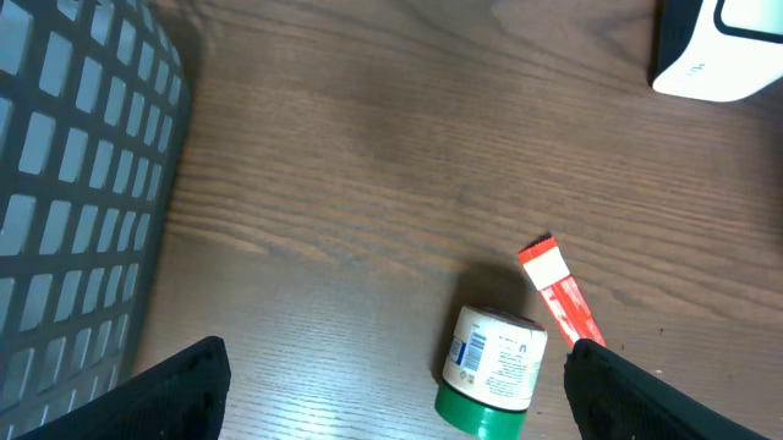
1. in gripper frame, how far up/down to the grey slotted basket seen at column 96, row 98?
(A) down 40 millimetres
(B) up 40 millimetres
B
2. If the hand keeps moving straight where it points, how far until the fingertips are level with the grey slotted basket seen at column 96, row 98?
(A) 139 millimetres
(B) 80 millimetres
A
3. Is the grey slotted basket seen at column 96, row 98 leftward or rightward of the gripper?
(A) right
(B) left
B
